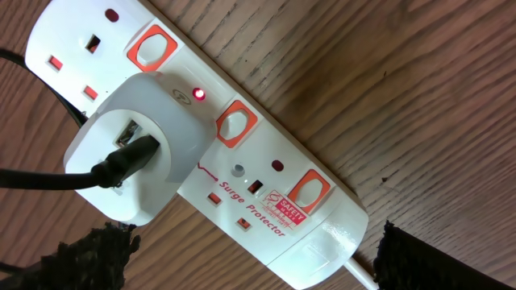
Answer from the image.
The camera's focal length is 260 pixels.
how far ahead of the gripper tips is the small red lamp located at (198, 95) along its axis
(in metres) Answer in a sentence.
For the fingertips to be even with the small red lamp located at (198, 95), the arm must advance 0.055 m.
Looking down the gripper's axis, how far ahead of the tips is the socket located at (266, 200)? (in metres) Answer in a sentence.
Depth-wise, along the approach, the socket located at (266, 200) lies in front of the fingers by 0.044 m.
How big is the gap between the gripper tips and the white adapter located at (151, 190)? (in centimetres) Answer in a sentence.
Measured from the fingertips, the white adapter located at (151, 190) is 4.8 cm away.
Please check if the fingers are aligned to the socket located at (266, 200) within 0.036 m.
Yes
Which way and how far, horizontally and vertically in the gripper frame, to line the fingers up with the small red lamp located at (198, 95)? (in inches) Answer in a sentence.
Aligning the claw with the small red lamp located at (198, 95) in gripper coordinates takes 1.1 in left and 1.5 in up.
